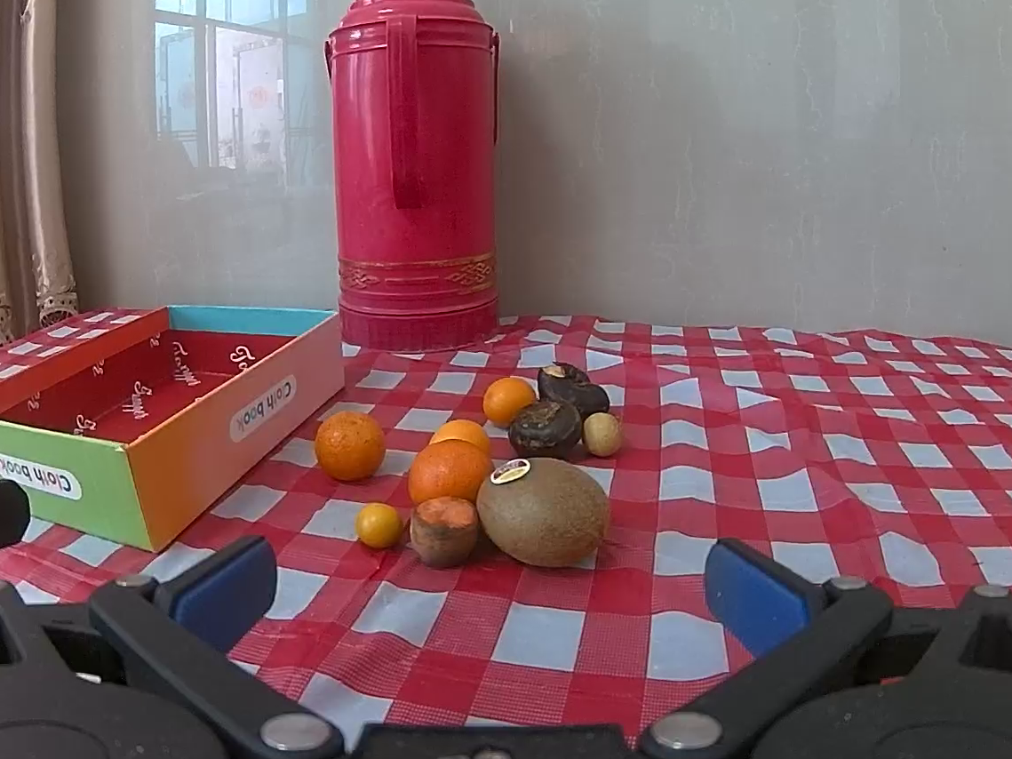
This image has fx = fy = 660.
Q1. What's the z-distance of the kiwi at column 542, row 507 from the camera?
Options: 25.9 cm | 36.5 cm
A1. 25.9 cm

Q2. What's the z-distance of the green-and-orange cardboard box at column 166, row 395 from the camera?
Options: 45.5 cm | 30.3 cm | 68.5 cm | 103.0 cm
A2. 45.5 cm

Q3. What's the z-distance of the large orange at column 507, row 395 from the camera?
Options: 85.6 cm | 18.4 cm | 39.7 cm
A3. 39.7 cm

Q4. Can the hand, opened 2.2 cm, get around the kiwi at column 542, row 507?
Options: Yes | No
A4. No

